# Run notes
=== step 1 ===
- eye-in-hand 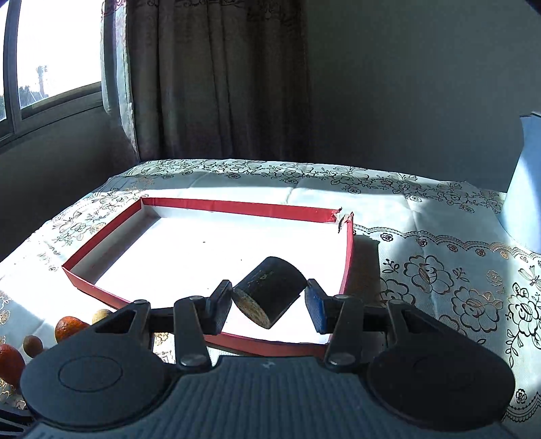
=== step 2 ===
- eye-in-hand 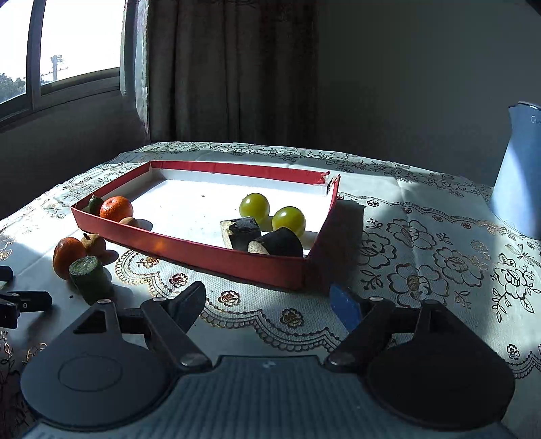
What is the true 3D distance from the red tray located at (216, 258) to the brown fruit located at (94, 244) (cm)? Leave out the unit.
14
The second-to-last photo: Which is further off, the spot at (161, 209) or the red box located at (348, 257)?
spot at (161, 209)
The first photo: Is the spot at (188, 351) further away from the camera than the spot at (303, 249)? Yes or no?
No
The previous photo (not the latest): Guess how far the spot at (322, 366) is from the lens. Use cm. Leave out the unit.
6
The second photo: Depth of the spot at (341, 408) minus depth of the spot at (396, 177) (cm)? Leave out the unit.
-41
